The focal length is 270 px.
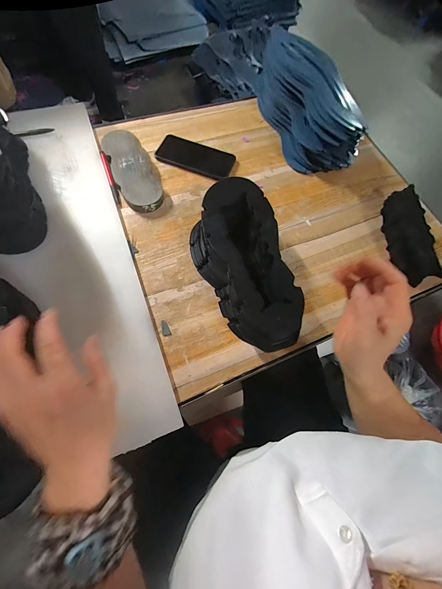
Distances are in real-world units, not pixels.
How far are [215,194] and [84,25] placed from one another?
1.910 m

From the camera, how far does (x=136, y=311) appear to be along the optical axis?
1.415 feet

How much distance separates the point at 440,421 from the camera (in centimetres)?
87.8

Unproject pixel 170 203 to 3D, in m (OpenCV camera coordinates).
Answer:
(-0.099, -0.179, 0.527)

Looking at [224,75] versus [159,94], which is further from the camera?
[159,94]

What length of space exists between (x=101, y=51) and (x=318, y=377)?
205.7 centimetres

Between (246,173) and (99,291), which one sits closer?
(99,291)

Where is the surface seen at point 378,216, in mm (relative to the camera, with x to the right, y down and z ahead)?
(321, -159, 539)

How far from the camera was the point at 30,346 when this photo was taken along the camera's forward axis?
239mm

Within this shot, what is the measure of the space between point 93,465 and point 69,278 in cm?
29.4

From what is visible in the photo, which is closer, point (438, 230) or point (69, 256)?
point (69, 256)

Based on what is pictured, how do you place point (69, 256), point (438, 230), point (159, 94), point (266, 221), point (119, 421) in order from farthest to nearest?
1. point (159, 94)
2. point (438, 230)
3. point (69, 256)
4. point (266, 221)
5. point (119, 421)

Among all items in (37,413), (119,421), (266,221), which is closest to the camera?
(37,413)

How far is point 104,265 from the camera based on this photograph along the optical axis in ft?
1.485

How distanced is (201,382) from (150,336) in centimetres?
10.6

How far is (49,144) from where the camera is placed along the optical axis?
532mm

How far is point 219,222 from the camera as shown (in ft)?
1.308

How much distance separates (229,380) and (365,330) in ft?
0.714

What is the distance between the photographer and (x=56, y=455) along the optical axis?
0.227 meters

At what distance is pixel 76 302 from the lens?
1.385 feet

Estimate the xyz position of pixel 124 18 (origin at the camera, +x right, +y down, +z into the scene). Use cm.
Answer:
(-51.6, -148.2, 143.3)

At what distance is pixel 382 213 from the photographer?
0.538 meters

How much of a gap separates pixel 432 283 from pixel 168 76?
1900mm
